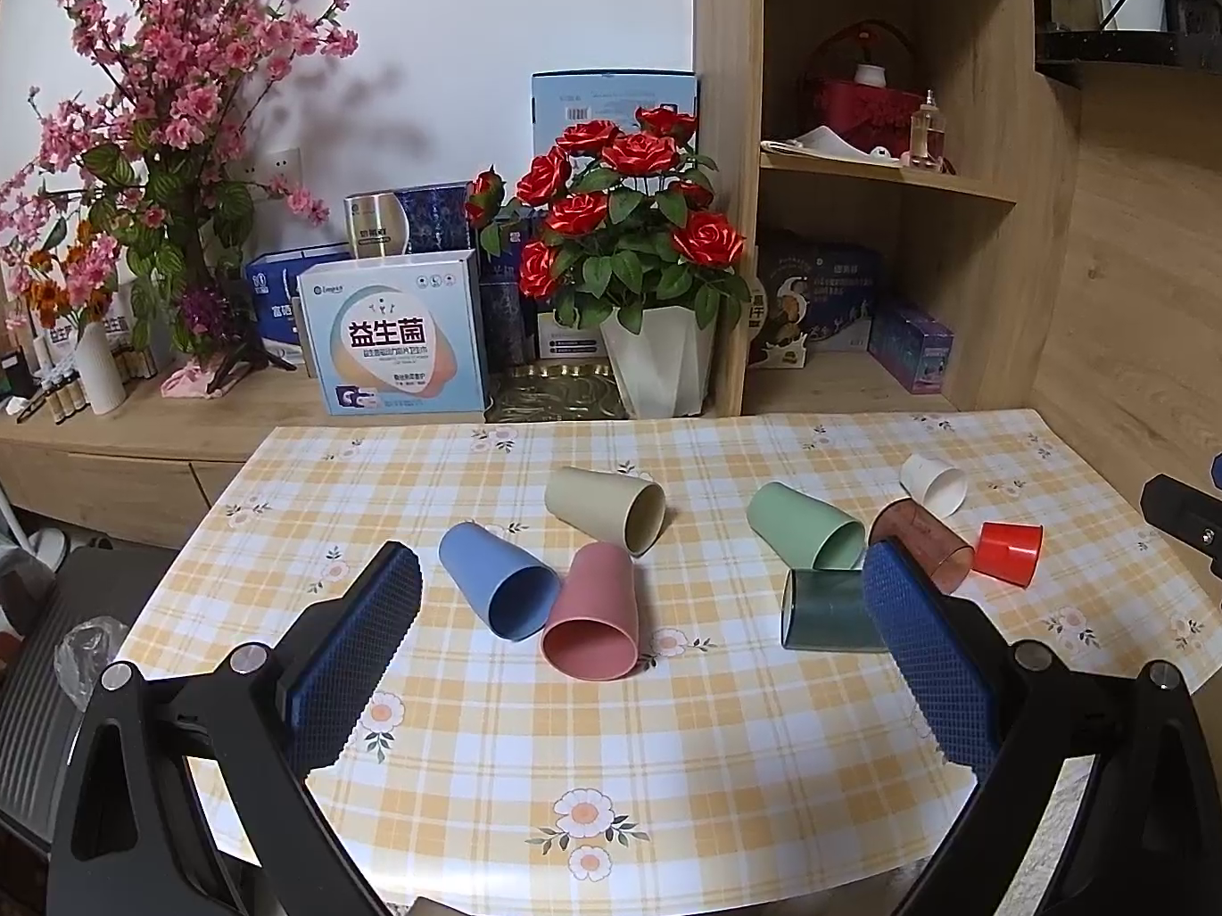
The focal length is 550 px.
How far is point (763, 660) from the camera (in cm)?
39.4
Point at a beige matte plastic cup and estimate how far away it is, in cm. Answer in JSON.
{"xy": [615, 507], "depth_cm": 48.3}
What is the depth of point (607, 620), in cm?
35.5
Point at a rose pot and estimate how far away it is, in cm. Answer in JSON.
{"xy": [664, 366], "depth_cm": 71.7}
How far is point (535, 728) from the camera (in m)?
0.337
